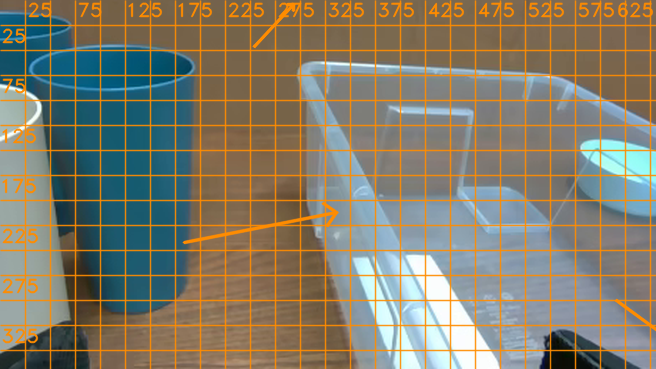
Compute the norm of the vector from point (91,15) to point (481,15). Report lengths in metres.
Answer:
0.470 metres
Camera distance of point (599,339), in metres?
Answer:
0.340 metres
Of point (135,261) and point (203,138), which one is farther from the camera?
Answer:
Point (203,138)
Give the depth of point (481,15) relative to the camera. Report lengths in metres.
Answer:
0.589 metres
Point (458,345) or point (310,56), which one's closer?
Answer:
Point (458,345)
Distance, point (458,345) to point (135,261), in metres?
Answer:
0.223 metres
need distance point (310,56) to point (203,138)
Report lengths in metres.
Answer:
0.171 metres
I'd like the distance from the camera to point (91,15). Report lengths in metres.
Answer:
0.519 metres
